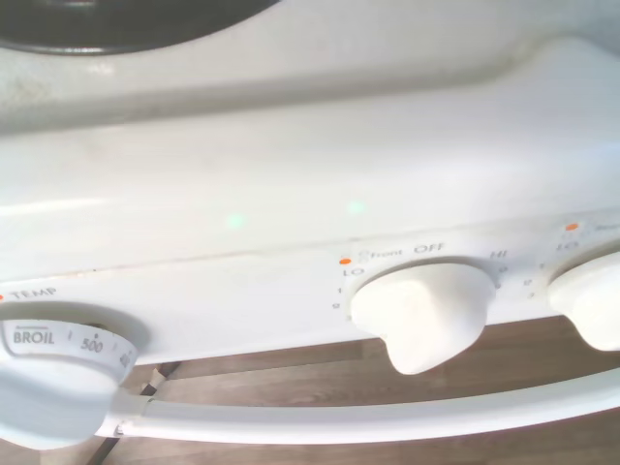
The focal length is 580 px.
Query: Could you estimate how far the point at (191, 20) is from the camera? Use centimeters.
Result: Approximately 15.8 cm.
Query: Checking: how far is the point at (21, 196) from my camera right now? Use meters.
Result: Approximately 0.147 m.
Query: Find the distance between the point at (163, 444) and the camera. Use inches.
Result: Approximately 41.8 in.
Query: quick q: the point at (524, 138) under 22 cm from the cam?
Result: Yes.
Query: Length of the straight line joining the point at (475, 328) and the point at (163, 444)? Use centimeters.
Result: Approximately 99.4 cm.
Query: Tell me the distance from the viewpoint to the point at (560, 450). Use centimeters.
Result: Approximately 107.2 cm.
